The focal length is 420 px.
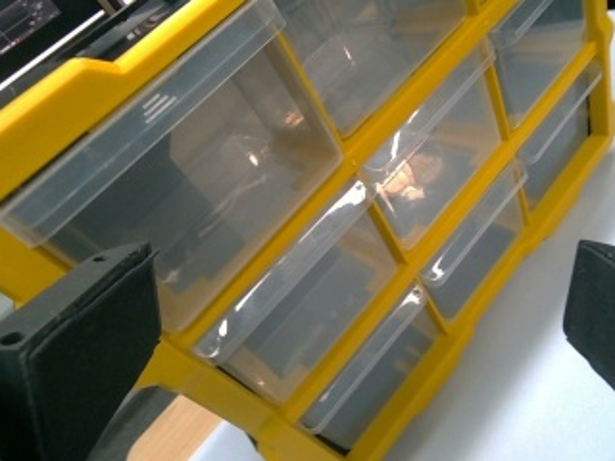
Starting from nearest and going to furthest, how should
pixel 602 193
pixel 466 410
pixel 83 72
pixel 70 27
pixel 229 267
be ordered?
pixel 83 72 → pixel 229 267 → pixel 466 410 → pixel 602 193 → pixel 70 27

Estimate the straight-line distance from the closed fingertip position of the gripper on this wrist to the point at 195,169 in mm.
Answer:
85

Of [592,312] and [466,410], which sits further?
[466,410]

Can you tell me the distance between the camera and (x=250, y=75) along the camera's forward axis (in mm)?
171

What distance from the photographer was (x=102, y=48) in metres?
0.18

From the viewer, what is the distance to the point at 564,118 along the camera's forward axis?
0.32 metres

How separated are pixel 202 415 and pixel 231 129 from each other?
0.37 m

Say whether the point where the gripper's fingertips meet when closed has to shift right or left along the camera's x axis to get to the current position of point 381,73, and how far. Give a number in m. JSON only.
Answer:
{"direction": "right", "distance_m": 0.026}

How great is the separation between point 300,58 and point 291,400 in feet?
0.60

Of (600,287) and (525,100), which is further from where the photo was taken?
(525,100)

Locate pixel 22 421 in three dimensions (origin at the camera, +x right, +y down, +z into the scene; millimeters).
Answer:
(-39, 26, 58)

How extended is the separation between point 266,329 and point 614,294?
16.5 cm

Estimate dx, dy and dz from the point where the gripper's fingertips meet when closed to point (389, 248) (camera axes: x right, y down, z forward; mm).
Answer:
(37, 4, 141)

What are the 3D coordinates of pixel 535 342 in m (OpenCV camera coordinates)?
(0.173, 0.085, 0.310)

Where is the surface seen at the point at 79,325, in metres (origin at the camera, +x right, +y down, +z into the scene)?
(-0.035, 0.015, 0.066)

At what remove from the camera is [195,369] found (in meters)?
0.19

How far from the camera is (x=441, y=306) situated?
1.024 ft

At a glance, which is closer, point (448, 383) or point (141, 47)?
point (141, 47)

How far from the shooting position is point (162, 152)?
6.24 inches

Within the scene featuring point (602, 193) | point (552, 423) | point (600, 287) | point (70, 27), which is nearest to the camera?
point (600, 287)

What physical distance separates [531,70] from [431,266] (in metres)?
0.16

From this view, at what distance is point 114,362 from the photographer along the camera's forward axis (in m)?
0.07

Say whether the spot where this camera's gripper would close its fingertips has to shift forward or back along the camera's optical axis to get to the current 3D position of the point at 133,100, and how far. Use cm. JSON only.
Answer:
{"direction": "forward", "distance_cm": 2.5}

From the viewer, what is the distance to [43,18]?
4.268ft

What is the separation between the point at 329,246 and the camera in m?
0.21

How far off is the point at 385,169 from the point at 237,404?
0.14m

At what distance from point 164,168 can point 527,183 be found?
294mm
